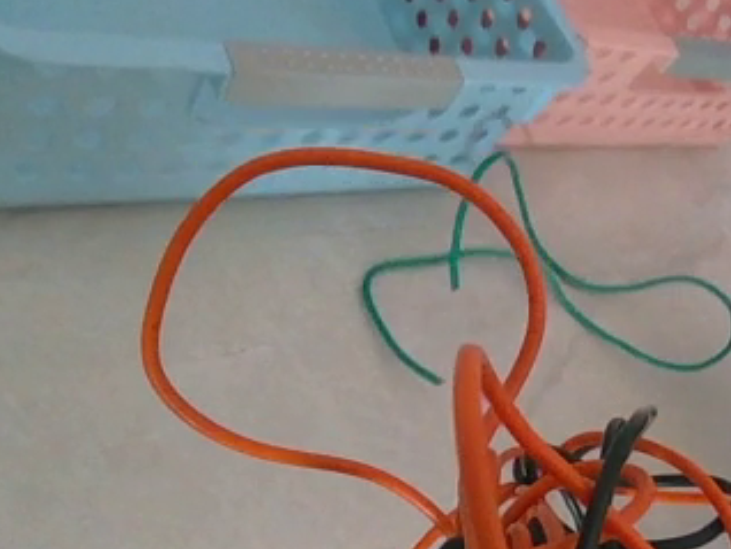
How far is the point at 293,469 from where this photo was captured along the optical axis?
29.3cm

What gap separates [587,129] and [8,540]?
1.008ft

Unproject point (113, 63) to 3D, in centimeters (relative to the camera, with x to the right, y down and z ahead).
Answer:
(-6.1, -5.1, 24.3)

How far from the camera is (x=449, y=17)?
39.4 cm

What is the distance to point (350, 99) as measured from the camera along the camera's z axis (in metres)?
0.28

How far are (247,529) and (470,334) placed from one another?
4.86 inches

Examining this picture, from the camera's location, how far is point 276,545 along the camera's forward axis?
0.28 m

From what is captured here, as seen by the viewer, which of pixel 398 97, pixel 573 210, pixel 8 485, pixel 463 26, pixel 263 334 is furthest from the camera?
pixel 573 210

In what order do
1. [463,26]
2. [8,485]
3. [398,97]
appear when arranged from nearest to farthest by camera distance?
[8,485], [398,97], [463,26]

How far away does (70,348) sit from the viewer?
28.7 cm

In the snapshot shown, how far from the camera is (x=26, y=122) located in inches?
10.43

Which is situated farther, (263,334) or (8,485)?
(263,334)

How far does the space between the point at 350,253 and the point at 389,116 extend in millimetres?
59

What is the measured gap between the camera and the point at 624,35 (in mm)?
364

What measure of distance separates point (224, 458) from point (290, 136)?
0.353 feet

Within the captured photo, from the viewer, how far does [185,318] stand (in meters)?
0.31

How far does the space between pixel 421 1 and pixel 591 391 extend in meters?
0.18

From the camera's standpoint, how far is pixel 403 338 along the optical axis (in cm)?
34.0

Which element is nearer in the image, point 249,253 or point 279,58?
point 279,58

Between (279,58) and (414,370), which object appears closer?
(279,58)

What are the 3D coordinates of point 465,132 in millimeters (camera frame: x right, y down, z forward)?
(39, -53, 350)

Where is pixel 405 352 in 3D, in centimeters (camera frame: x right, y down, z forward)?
(1.5, 2.9, 33.7)

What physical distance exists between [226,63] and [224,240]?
0.288ft
